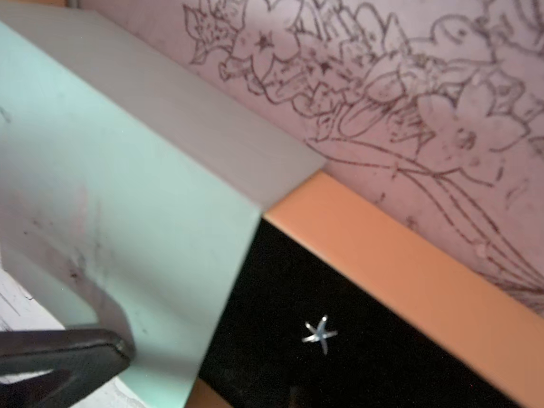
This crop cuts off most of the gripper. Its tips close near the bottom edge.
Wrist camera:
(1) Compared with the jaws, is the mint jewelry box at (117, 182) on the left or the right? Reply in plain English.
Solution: Measured against the claw, the mint jewelry box at (117, 182) lies left.
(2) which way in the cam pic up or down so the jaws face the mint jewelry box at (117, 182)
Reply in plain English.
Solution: In the camera picture, the jaws need to travel toward the mint jewelry box at (117, 182) by going up.
